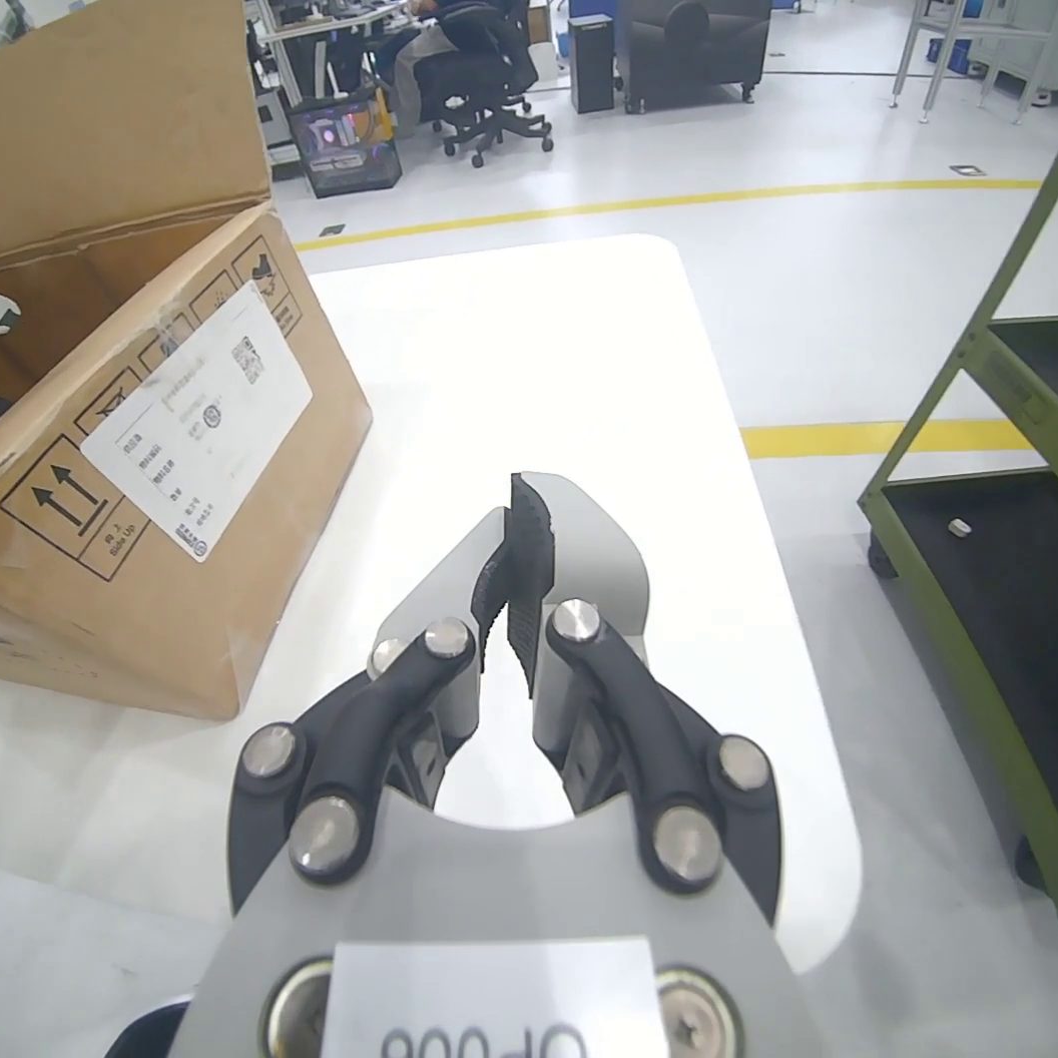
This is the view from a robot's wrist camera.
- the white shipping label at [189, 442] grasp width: 2.8 inches
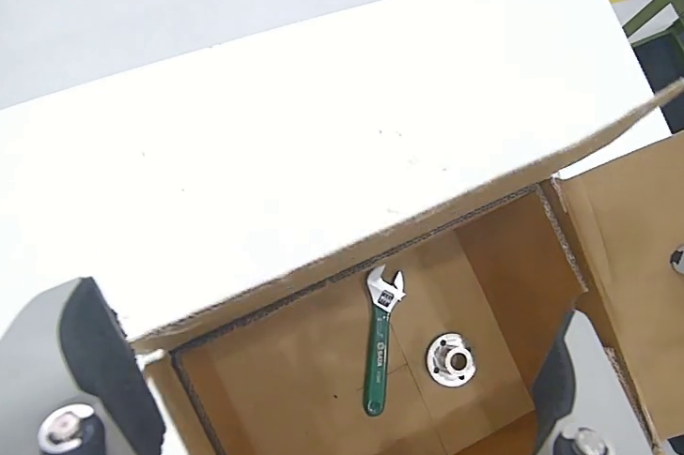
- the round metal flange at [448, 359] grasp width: 2.0 inches
